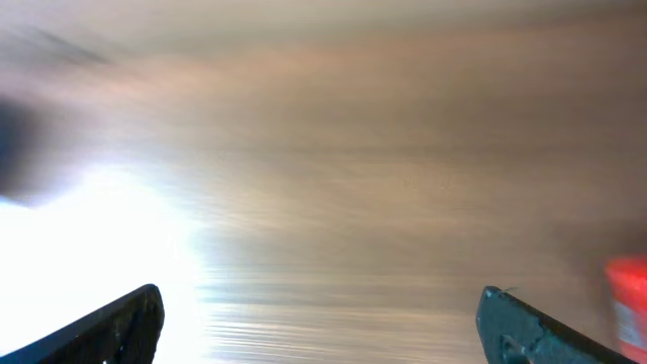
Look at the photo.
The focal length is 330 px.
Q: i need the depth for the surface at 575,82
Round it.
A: Approximately 28 cm.
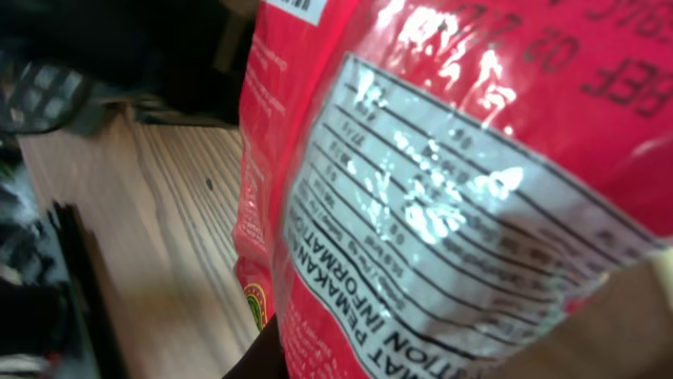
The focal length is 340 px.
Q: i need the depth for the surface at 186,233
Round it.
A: Approximately 31 cm.
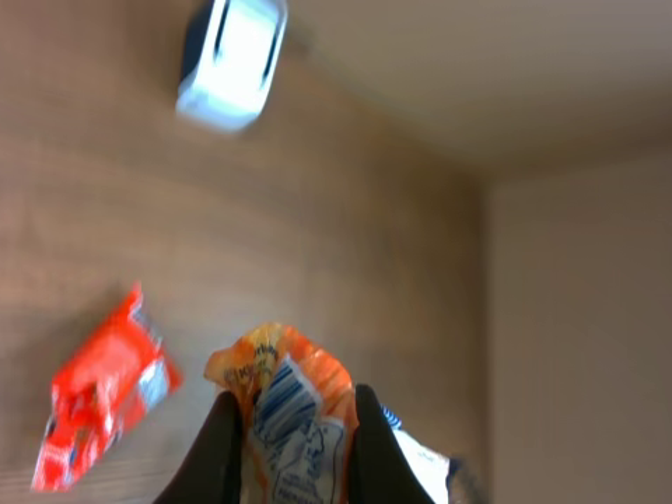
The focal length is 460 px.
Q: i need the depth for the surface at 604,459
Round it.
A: Approximately 83 cm.
